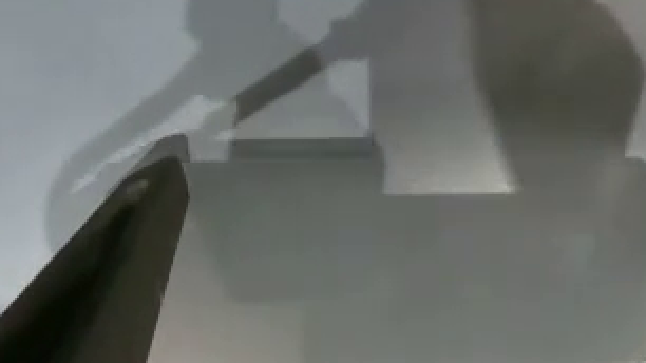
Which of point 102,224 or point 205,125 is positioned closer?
point 102,224

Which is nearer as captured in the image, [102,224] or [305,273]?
[102,224]

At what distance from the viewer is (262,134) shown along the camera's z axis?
5.38 inches

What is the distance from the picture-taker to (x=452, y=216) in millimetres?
135

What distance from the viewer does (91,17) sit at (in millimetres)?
138

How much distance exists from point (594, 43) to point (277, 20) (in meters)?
0.061

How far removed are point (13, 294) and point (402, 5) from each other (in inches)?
3.63

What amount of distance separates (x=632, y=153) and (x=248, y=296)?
0.263 feet

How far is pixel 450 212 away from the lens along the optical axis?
135 mm

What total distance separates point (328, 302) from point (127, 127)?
5.1 cm

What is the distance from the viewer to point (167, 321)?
13.8 cm

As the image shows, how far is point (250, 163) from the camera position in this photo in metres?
0.137

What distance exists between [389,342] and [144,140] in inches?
2.40

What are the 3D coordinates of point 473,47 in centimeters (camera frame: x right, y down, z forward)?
(2.9, -2.6, 13.4)

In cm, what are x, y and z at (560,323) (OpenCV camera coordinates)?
(4.7, 2.8, 13.4)

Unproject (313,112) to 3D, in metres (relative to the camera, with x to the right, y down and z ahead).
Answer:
(-0.001, -0.013, 0.136)

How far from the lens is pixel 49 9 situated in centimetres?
13.8

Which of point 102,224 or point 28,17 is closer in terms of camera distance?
point 102,224

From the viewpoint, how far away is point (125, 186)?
0.118 m

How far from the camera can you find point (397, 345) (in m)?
0.136

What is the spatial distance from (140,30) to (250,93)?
0.077ft
